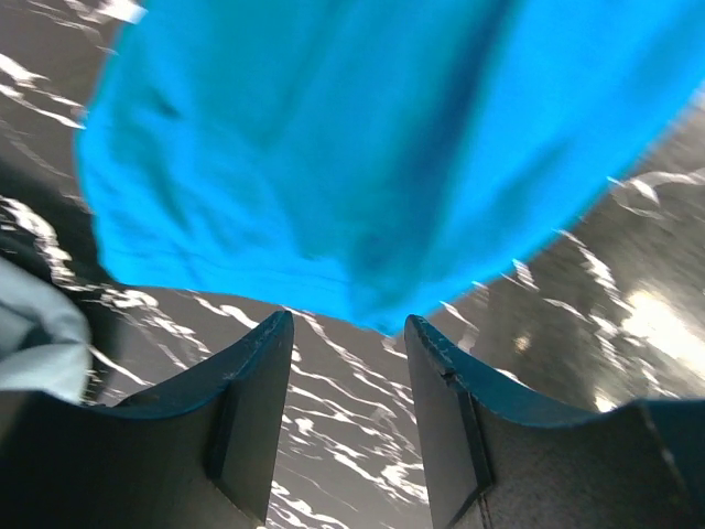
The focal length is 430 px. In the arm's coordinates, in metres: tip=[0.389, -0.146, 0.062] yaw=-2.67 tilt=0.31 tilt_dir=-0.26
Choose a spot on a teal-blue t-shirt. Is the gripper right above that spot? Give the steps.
Teal-blue t-shirt: at (350, 160)
Spot straight below the gripper: (373, 253)
Gap right in the picture ≈ -0.011 m
Gap up in the picture ≈ 0.040 m
Picture right, in the arm's axes = (cos(yaw), sin(yaw)) = (cos(-2.67), sin(-2.67)) = (-0.891, -0.454)
Picture up, in the arm's axes = (-sin(yaw), cos(yaw)) = (0.454, -0.891)
Move = gap right × picture right + gap up × picture up = -0.011 × (-0.891, -0.454) + 0.040 × (0.454, -0.891) = (0.028, -0.031) m
New position = tip + move = (0.389, -0.146) + (0.028, -0.031) = (0.417, -0.177) m
Distance to move = √(0.028² + (-0.031)²) = 0.042 m
Lined up (within 0.02 m)? 0.042 ≥ 0.02, so no
